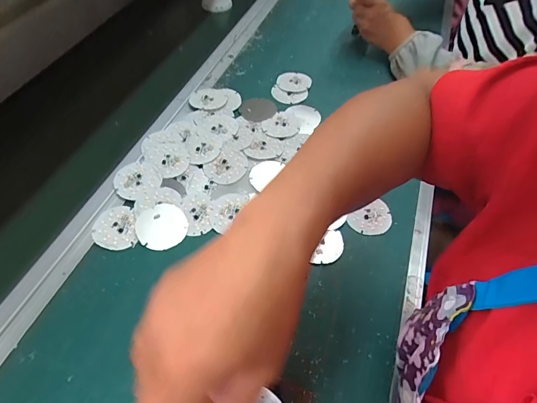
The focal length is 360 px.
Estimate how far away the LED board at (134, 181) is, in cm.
48.2
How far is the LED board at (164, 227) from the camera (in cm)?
44.5
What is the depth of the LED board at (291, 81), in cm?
64.0
